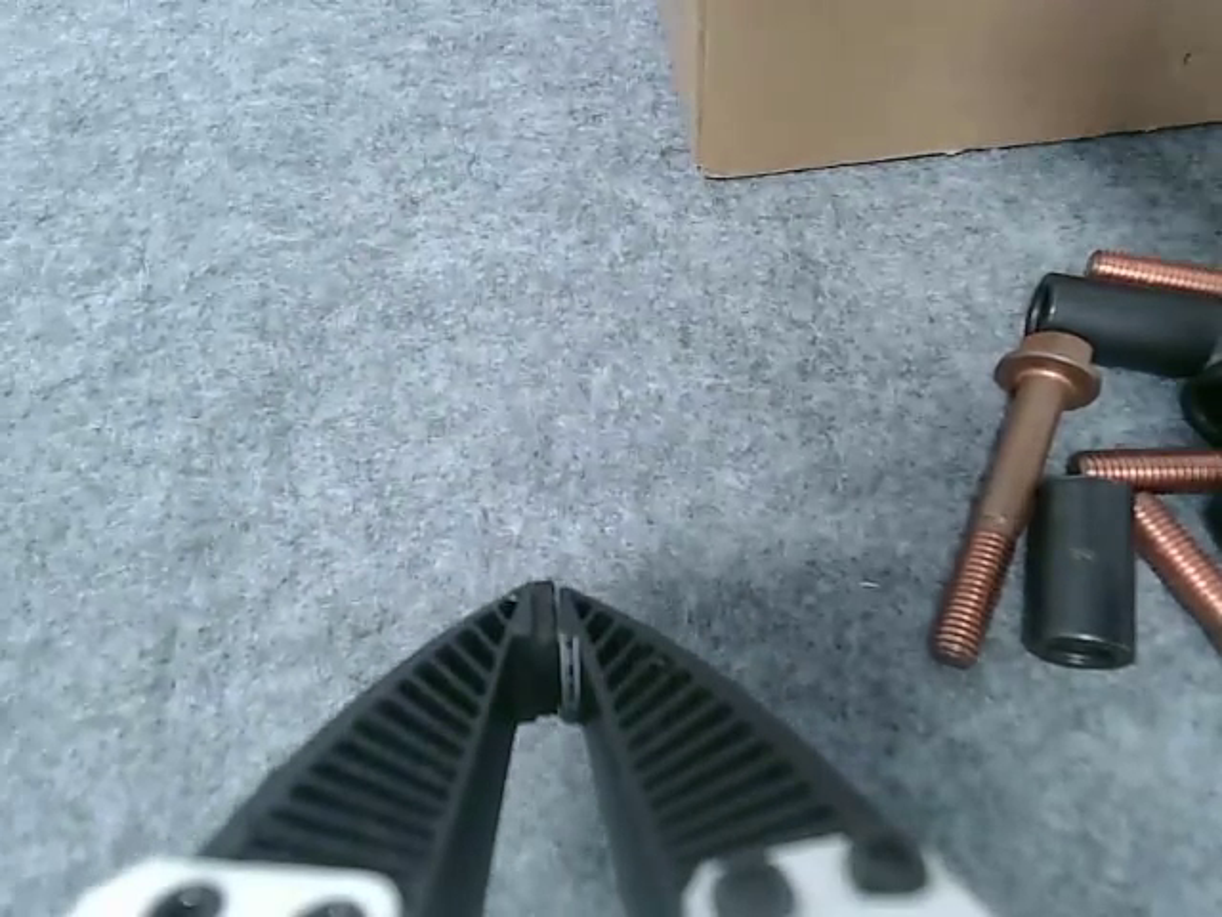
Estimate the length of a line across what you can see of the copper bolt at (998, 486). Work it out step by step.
True span ≈ 7.0 cm
Edge pixels: (932, 633), (1067, 335)
Span in the image = √((1067 − 932)² + (633 − 335)²) = 327 px
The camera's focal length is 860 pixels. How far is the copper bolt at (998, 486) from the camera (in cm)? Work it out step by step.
Distance = focal length × true span / span in the image = 860 × 7.0 / 327 = 18.4 cm
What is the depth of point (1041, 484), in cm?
17.5
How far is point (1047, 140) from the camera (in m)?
0.227
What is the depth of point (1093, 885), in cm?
15.2
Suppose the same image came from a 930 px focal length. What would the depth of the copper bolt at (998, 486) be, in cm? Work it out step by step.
Distance = focal length × true span / span in the image = 930 × 7.0 / 327 = 19.9 cm
